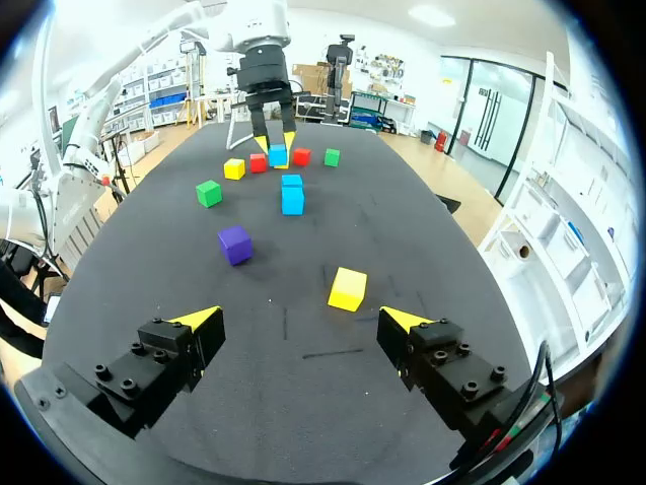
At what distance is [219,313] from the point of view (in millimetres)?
95

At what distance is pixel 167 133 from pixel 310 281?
4.123 m

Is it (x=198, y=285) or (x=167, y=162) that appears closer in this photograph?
(x=198, y=285)

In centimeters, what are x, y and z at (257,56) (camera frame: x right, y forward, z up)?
(-9.2, 21.5, 27.6)

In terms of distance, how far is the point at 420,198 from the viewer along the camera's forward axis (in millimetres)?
418

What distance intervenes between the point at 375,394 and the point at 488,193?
149.47 inches

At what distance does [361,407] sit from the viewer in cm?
14.2

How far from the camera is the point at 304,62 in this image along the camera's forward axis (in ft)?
9.351

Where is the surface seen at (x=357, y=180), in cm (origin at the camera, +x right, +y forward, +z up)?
(7.3, 42.8, 12.9)

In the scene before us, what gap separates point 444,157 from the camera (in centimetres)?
347.0

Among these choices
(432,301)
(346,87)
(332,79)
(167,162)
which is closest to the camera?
(432,301)

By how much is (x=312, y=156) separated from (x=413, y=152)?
3357mm

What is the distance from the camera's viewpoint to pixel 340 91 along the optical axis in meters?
2.185

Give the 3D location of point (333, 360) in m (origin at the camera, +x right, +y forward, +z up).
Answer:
(0.011, 0.173, -0.107)

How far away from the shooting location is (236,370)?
0.492 ft

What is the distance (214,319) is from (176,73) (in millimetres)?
4789

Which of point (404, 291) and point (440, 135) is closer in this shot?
point (404, 291)

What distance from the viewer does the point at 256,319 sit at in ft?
0.628

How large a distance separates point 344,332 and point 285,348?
0.192ft

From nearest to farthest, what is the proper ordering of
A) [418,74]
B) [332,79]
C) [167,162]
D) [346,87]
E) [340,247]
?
[340,247] < [167,162] < [332,79] < [346,87] < [418,74]

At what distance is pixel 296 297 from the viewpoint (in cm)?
21.7

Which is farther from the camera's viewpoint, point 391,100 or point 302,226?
point 391,100

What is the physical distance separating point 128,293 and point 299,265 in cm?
21.8
